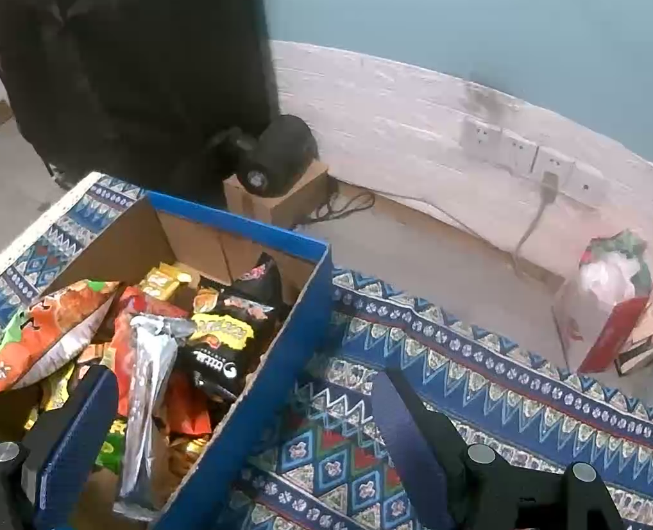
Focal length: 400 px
* **pixel (68,213) distance from lens (inches):** 20.9
* **pixel (126,408) camera depth (inches):** 9.3
* **the black packet at (229,330) depth estimate (inches):** 11.0
* **pixel (455,500) distance from viewpoint (inches):** 2.6
* **pixel (6,173) rearward offset from pixel (197,242) (inches):** 35.5
* **pixel (52,494) camera distance (inches):** 2.3
* **distance from camera to pixel (444,222) (inches):** 39.1
* **3D dist the black packet at (229,330) to pixel (126,408) (inches):** 3.8
